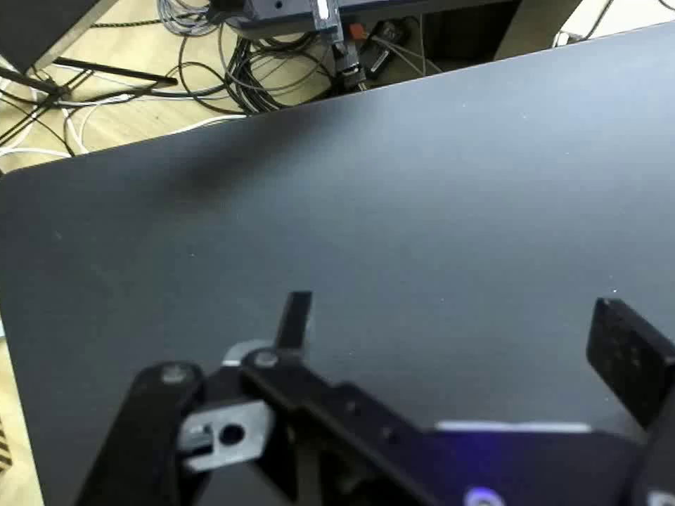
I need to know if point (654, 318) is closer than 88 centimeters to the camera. yes
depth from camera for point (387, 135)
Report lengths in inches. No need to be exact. 18 inches
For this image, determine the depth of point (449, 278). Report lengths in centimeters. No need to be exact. 46 centimeters
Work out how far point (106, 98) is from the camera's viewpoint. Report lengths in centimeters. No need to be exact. 149 centimeters
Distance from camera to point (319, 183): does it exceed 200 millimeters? yes
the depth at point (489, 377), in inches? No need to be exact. 18 inches
